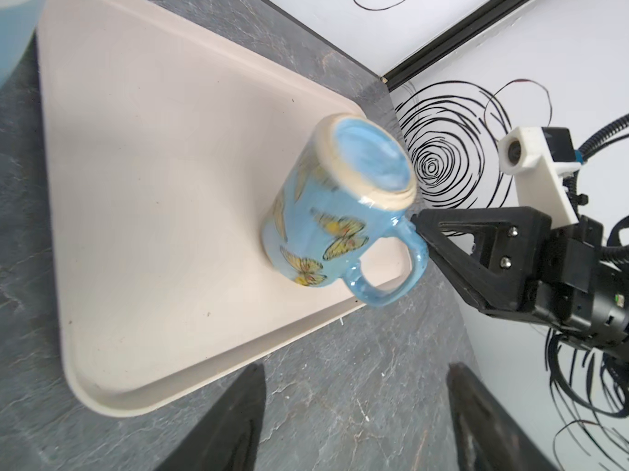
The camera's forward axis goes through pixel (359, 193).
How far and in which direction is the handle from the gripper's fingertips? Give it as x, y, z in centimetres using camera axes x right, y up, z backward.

(4.3, 1.9, -12.2)

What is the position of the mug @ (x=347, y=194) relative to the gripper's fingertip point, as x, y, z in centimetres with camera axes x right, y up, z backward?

(-0.6, 5.4, -9.2)

